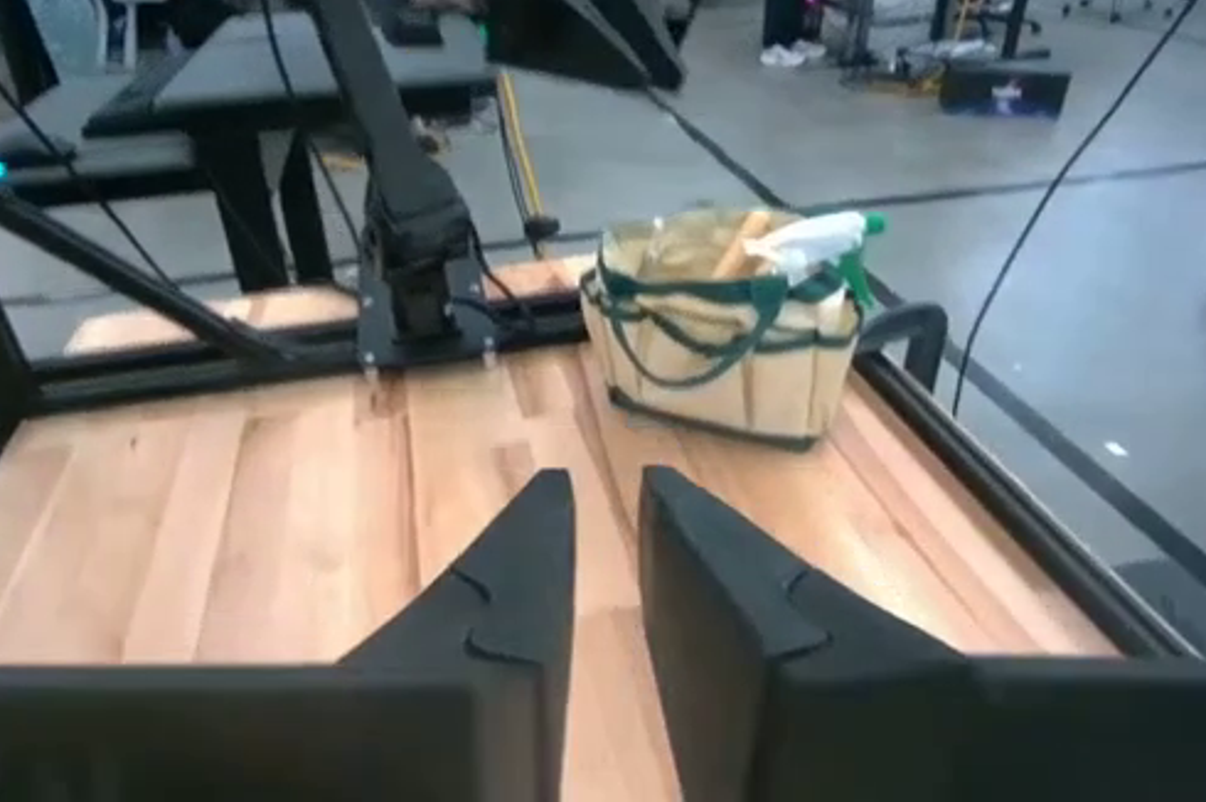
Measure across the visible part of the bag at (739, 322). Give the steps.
Physical size ≈ 20.4 cm
Endpoints: (581, 285), (851, 349)
Size in pixels = sqrt((851 - 581)^2 + (349 - 285)^2) = 277 px
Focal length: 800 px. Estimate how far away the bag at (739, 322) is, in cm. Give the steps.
Depth = focal length * physical size / size in pixels = 800 * 20.4 / 277 = 58.9 cm
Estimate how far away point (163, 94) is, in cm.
105.4
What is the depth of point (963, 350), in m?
2.231
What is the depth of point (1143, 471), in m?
1.799
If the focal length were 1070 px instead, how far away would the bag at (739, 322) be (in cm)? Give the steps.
Depth = focal length * physical size / size in pixels = 1070 * 20.4 / 277 = 78.8 cm
